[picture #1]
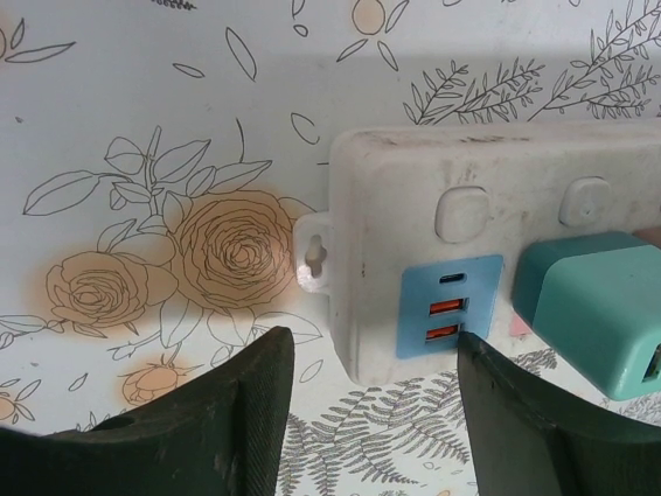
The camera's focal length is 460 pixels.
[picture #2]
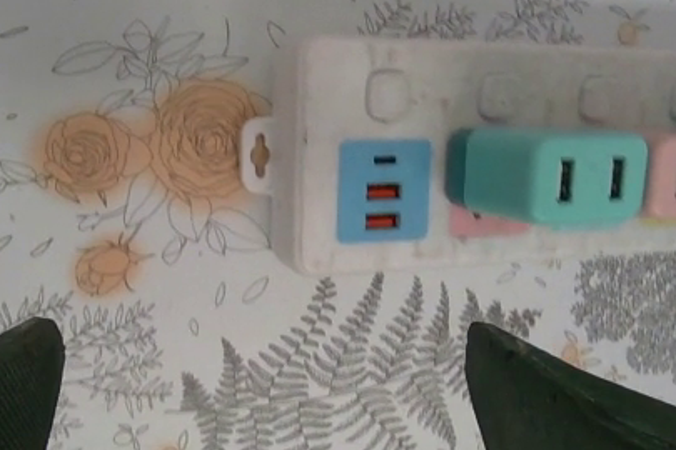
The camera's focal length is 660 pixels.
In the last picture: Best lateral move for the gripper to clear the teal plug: left.
